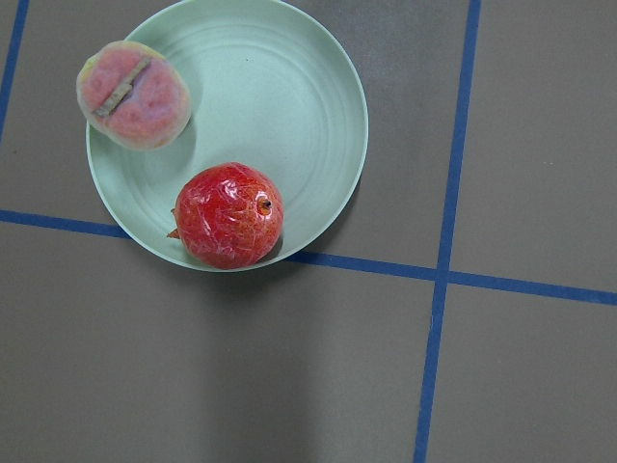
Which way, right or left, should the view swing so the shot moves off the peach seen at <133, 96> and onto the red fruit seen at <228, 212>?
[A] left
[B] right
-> [B]
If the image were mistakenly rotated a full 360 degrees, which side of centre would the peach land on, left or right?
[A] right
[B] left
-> [B]
